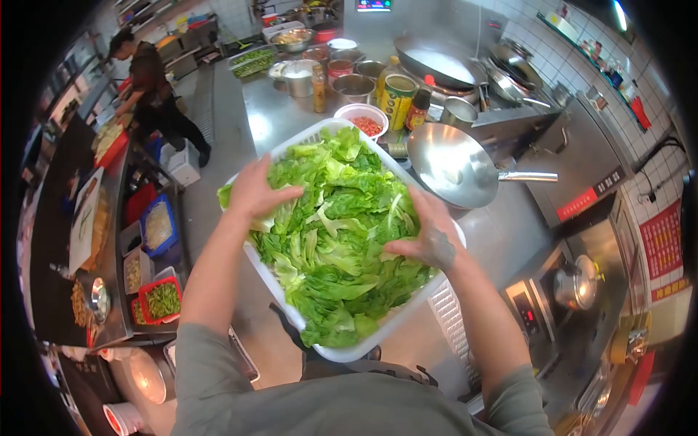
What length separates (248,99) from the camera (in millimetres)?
780

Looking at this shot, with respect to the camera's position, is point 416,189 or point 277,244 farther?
point 277,244

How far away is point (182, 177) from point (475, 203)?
2.051m

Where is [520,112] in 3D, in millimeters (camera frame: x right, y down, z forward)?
(941, -672, 921)

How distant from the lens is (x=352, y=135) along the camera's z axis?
539 mm

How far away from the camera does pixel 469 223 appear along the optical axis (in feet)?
5.805

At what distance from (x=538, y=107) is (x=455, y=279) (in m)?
1.409

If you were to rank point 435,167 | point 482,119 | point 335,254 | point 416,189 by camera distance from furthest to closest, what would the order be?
point 482,119, point 435,167, point 335,254, point 416,189

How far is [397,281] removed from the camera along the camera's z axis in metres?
0.421

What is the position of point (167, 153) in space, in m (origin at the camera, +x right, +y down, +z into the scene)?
(-1.720, -0.676, 1.400)

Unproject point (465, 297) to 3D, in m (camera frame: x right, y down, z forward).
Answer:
(0.163, 0.107, 0.306)

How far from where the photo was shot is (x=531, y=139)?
1.236m

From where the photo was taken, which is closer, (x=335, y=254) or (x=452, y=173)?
(x=335, y=254)

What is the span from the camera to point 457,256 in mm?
327

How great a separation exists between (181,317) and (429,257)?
38.8 centimetres

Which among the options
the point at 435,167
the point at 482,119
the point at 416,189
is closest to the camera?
the point at 416,189

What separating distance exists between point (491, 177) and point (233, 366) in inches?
27.00

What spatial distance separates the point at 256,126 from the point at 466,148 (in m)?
0.722

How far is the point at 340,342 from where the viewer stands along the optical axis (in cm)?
37.3

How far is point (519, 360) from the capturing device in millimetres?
229

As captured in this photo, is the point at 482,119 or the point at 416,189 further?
the point at 482,119

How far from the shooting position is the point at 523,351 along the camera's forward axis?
234 millimetres

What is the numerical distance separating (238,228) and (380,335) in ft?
1.021
